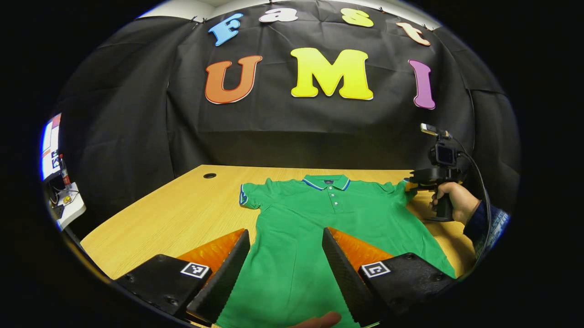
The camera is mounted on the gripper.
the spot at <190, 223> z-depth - 25 centimeters
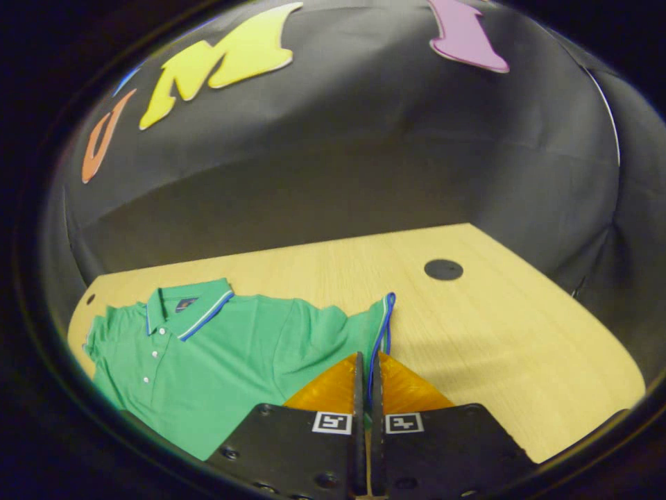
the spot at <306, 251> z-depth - 38 centimeters
